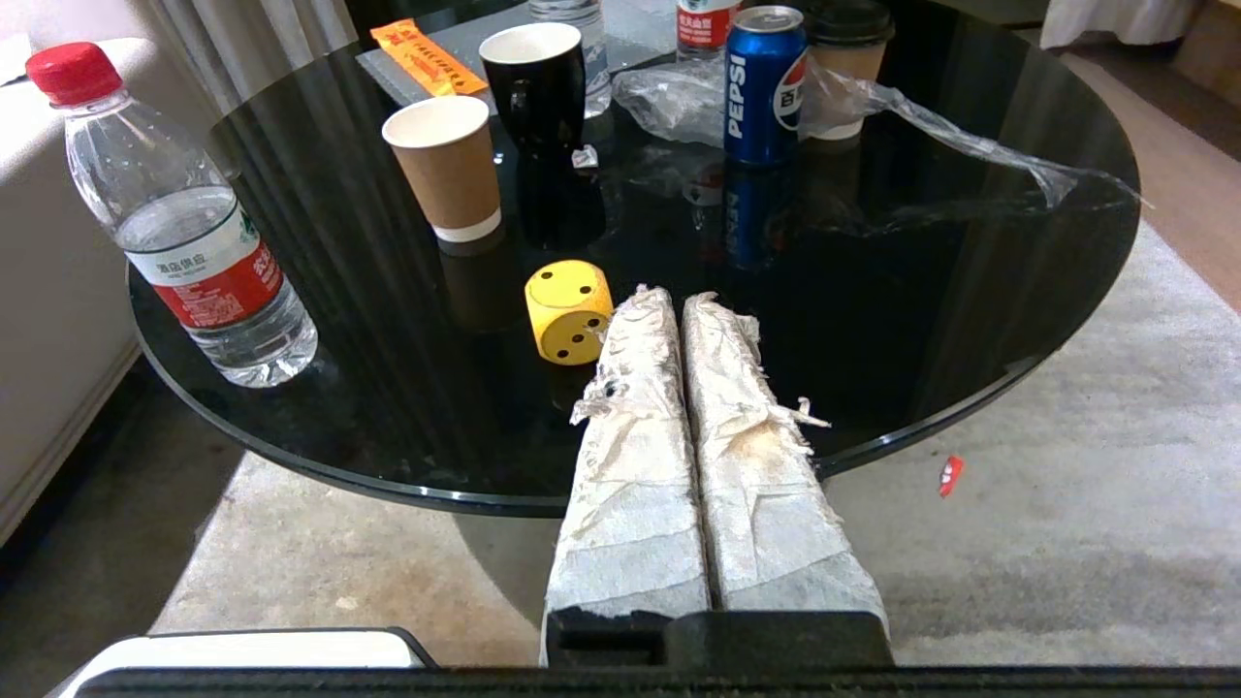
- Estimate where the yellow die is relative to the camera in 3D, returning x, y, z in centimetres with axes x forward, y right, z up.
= 36.9, -3.1, 2.6
